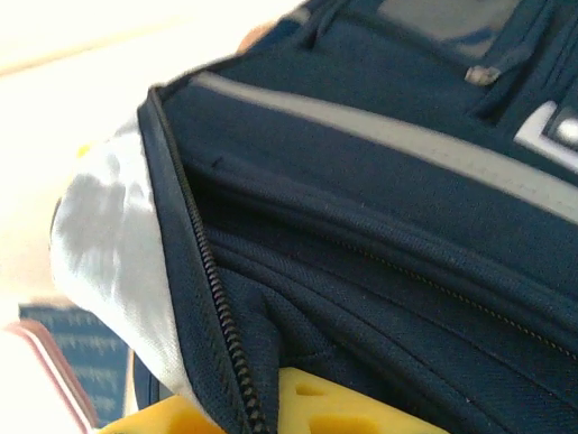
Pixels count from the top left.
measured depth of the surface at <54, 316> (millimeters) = 502
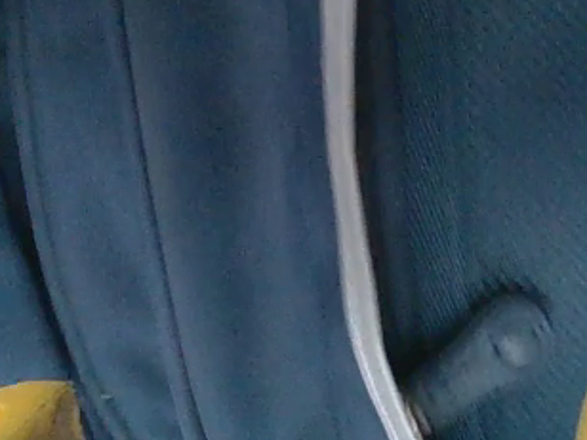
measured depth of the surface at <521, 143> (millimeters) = 133
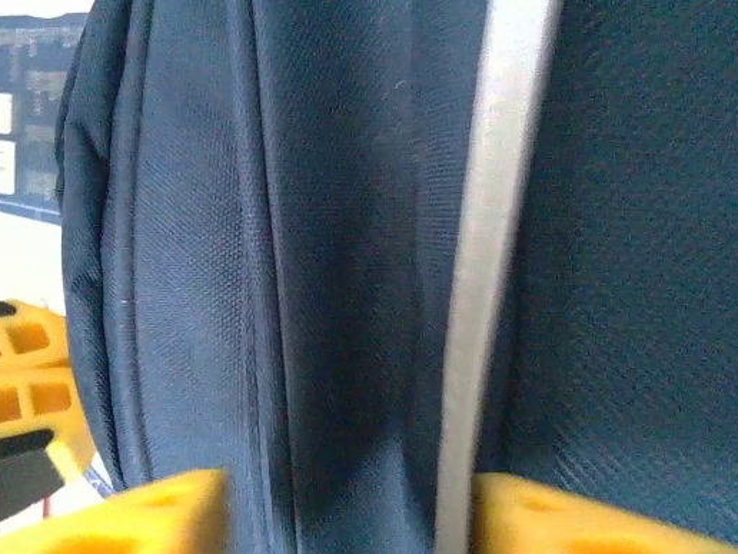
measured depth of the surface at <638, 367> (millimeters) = 91
